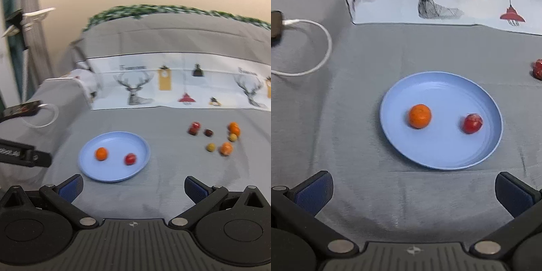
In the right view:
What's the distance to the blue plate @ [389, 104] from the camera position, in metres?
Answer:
Roughly 0.416 m.
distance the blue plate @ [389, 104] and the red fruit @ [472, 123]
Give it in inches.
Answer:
Roughly 5.5 in in a straight line.
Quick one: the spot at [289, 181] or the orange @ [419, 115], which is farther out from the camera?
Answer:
Farther: the orange @ [419, 115]
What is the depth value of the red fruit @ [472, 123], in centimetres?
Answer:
Maybe 39.3 cm.
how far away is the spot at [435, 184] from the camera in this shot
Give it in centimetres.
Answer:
Roughly 35.5 cm from the viewpoint.
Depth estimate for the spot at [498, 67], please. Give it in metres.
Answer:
Maybe 0.507 m.
